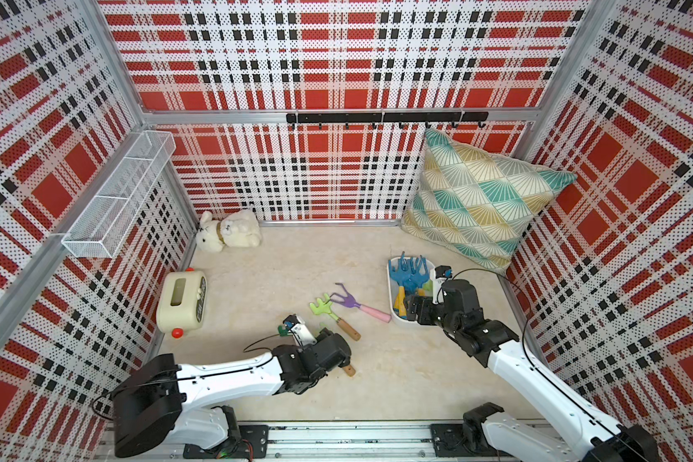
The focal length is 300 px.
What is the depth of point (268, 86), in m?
0.865
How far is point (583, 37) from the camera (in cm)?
75.5
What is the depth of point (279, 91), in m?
0.878
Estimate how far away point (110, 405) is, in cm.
78.9
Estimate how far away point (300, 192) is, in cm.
118.9
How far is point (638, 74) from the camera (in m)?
0.651
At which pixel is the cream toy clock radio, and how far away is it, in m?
(181, 299), 0.900 m
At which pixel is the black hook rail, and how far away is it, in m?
(454, 117), 0.906 m
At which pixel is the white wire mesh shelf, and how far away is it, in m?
(99, 231), 0.699 m
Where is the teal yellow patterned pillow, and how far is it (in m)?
(472, 204), 0.936 m
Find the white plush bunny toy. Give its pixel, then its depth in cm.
(241, 228), 106.7 cm
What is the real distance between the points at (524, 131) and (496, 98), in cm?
16.8
